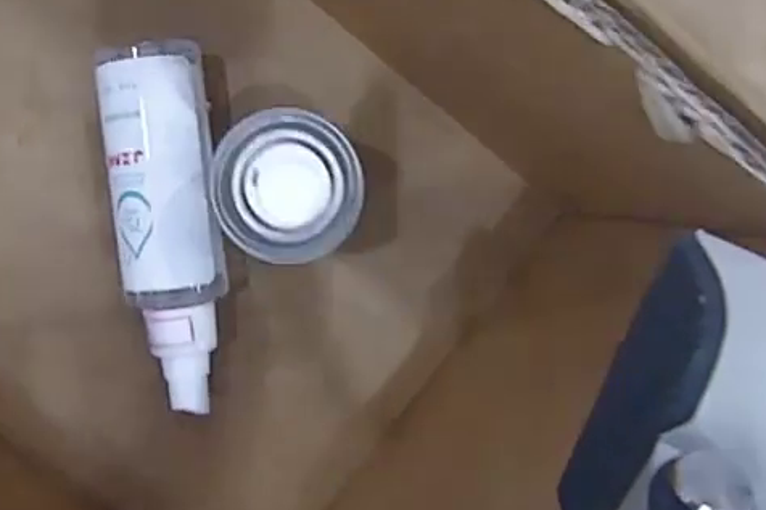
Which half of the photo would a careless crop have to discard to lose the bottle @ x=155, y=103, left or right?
left
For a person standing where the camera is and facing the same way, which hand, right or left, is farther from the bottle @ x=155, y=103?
right
